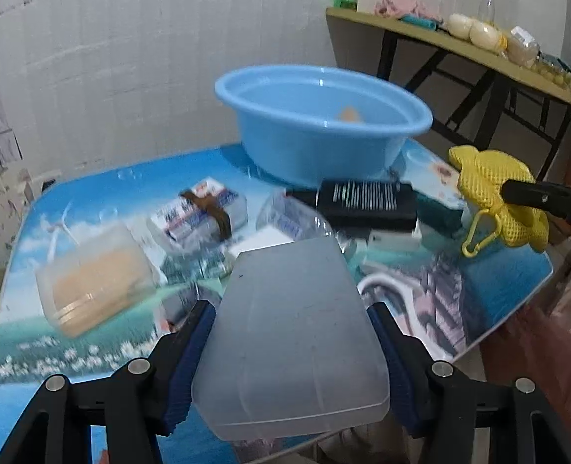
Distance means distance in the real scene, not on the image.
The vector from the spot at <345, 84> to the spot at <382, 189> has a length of 0.24 meters.
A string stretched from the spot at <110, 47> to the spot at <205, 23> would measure 0.24 meters.
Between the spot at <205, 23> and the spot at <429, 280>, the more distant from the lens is the spot at <205, 23>.
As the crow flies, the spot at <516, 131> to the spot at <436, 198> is 1.30 meters.
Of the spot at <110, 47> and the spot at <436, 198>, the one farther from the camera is the spot at <110, 47>.
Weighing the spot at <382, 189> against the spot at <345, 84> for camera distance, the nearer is the spot at <382, 189>.
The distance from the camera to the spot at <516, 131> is 1.12 meters.
